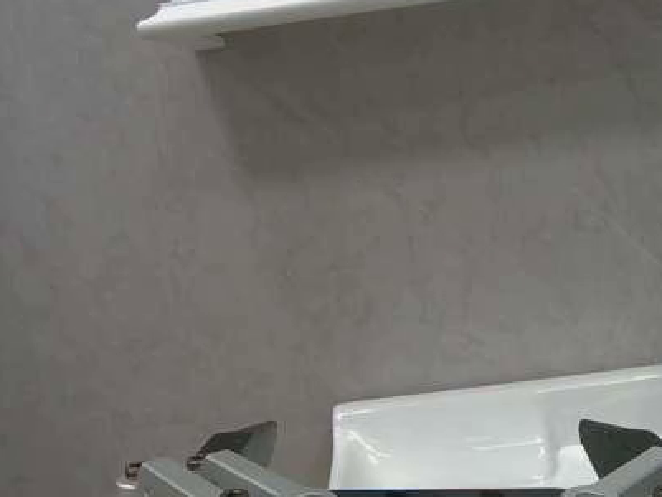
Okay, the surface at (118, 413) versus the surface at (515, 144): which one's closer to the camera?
the surface at (515, 144)
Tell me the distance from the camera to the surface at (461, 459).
62cm
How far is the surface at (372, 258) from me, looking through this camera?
64cm
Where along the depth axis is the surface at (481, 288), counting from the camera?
64cm
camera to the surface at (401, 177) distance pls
62cm
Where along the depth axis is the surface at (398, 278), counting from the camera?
64cm
